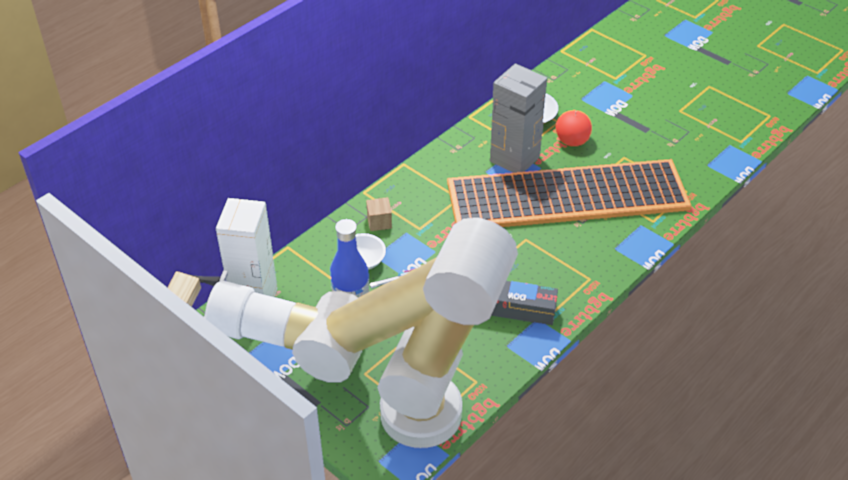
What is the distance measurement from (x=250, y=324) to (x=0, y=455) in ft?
3.88

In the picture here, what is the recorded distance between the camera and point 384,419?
66.94 inches

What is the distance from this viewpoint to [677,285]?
294.8 centimetres

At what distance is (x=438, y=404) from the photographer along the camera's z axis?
161.3 cm

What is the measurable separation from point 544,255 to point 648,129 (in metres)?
0.42

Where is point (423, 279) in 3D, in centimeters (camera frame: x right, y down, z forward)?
(-0.1, 5.3, 149.2)

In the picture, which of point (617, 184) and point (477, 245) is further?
point (617, 184)

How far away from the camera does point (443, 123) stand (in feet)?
9.25

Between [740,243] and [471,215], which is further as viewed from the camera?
[740,243]

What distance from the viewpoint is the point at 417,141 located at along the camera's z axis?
109.00 inches

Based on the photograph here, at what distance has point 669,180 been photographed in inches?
82.42

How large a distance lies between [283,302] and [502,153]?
594 millimetres

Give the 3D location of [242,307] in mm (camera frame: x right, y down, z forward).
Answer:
(-278, 103, 1713)

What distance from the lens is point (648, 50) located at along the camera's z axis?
2.41 metres

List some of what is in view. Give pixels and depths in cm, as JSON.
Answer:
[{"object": "cube", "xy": [379, 214], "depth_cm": 200.0}, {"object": "box", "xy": [247, 246], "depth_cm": 176.0}]

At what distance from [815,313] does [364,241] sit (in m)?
1.44

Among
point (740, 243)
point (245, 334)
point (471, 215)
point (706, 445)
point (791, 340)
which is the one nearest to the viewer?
point (245, 334)

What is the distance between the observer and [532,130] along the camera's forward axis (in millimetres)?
2080
